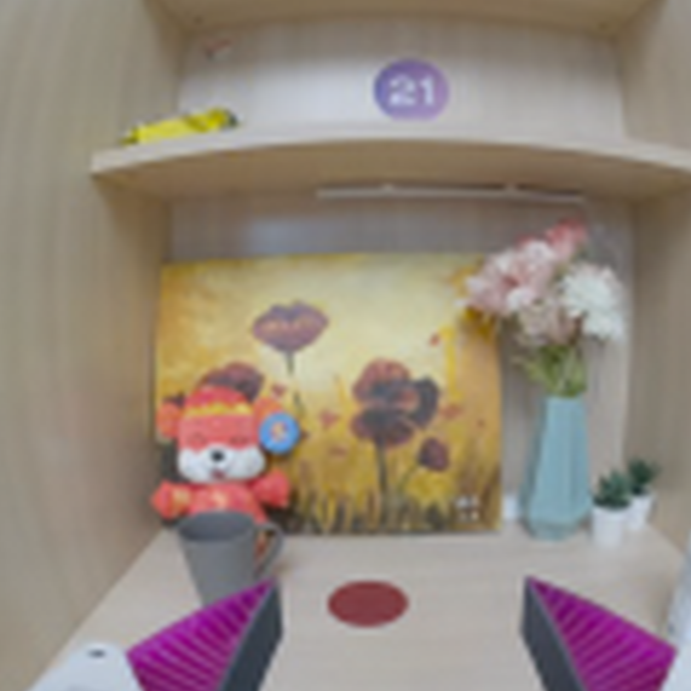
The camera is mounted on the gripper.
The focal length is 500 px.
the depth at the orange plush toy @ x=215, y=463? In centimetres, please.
Depth: 58.8 centimetres.

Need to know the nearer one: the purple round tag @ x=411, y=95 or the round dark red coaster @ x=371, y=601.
The round dark red coaster.

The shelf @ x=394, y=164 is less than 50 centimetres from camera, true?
no

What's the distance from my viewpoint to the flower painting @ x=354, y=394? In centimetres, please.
About 69.7 centimetres from the camera.

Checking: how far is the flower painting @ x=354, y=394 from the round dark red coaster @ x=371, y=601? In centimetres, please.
Approximately 28.6 centimetres.

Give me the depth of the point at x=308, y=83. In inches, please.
Maybe 29.0 inches.

